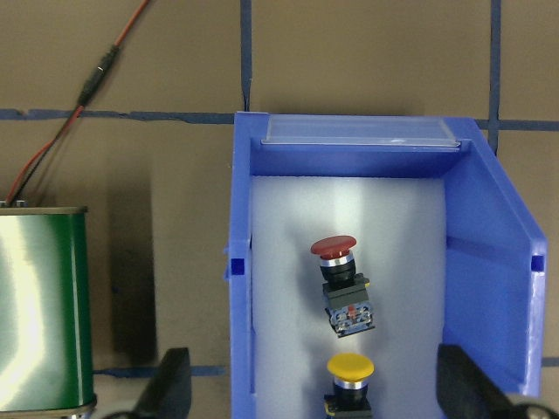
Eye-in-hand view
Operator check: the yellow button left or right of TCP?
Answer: right
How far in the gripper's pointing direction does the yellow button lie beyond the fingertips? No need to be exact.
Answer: 176mm
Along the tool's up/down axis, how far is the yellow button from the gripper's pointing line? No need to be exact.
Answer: down by 96mm
